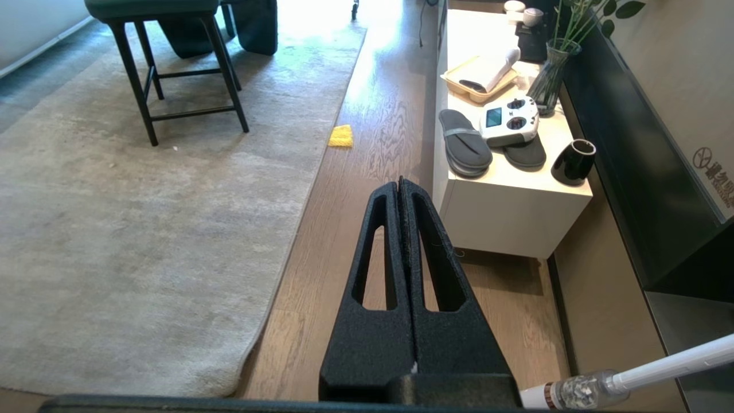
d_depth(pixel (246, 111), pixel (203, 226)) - 0.5 meters
